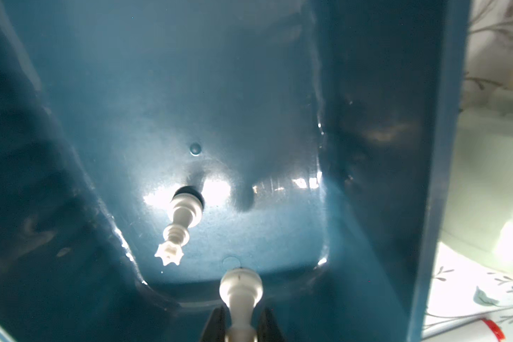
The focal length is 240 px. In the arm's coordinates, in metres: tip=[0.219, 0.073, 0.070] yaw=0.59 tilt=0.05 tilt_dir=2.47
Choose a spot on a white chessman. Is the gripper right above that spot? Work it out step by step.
White chessman: at (240, 289)
Spot straight below the gripper: (240, 321)
Error right in the picture ≈ -0.001 m
Error up in the picture ≈ 0.004 m
Picture right, in the arm's axes = (cos(yaw), sin(yaw)) = (cos(0.59), sin(0.59)) = (0.831, 0.556)
Picture up, in the arm's axes = (-sin(yaw), cos(yaw)) = (-0.556, 0.831)
Move = error right × picture right + error up × picture up = -0.001 × (0.831, 0.556) + 0.004 × (-0.556, 0.831) = (-0.003, 0.003) m
New position = tip + move = (0.219, 0.073) + (-0.003, 0.003) = (0.216, 0.076) m
Distance to move = √((-0.003)² + 0.003²) = 0.004 m
Lined up (within 0.02 m)? 0.004 < 0.02, so yes
